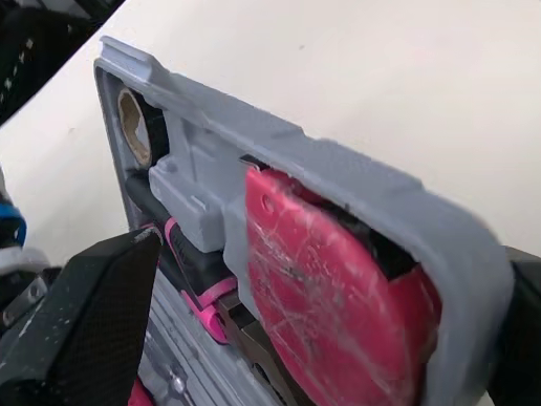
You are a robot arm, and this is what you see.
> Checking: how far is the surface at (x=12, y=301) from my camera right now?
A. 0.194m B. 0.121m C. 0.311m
A. 0.194m
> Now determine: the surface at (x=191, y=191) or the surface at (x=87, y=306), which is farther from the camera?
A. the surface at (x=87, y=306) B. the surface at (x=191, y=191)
B. the surface at (x=191, y=191)
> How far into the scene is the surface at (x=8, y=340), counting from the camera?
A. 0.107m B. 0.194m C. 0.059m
C. 0.059m
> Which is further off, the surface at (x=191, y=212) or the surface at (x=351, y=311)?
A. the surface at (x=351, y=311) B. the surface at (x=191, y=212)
B. the surface at (x=191, y=212)
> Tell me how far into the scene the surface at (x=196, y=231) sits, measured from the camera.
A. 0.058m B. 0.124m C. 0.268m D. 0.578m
B. 0.124m
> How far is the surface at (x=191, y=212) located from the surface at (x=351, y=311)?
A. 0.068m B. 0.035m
A. 0.068m
